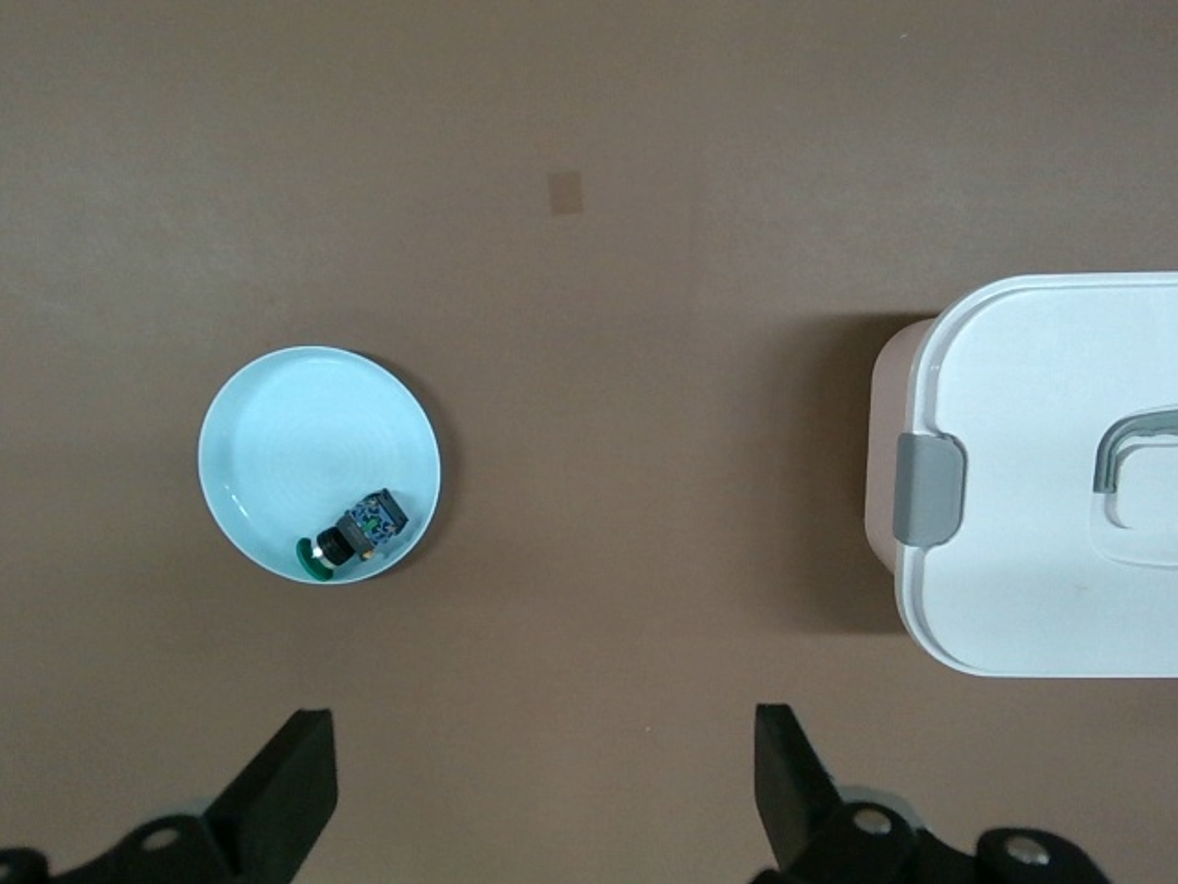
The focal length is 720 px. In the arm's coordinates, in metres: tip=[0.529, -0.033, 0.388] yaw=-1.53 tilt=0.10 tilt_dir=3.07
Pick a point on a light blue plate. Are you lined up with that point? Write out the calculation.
Light blue plate: at (313, 428)
Spot straight below the gripper: (587, 436)
Gap right in the picture: about -0.213 m
Gap up in the picture: about 0.011 m
Picture right, in the arm's axes = (cos(yaw), sin(yaw)) = (cos(-1.53), sin(-1.53)) = (0.041, -0.999)
Picture up, in the arm's axes = (-sin(yaw), cos(yaw)) = (0.999, 0.041)
Move = gap right * picture right + gap up * picture up = -0.213 * (0.041, -0.999) + 0.011 * (0.999, 0.041) = (0.002, 0.213) m
Target = tip + move = (0.529, -0.033) + (0.002, 0.213) = (0.531, 0.180) m
Length of the move = sqrt(0.002^2 + 0.213^2) = 0.213 m
Lined up (within 0.02 m)? 0.213 >= 0.02, so no
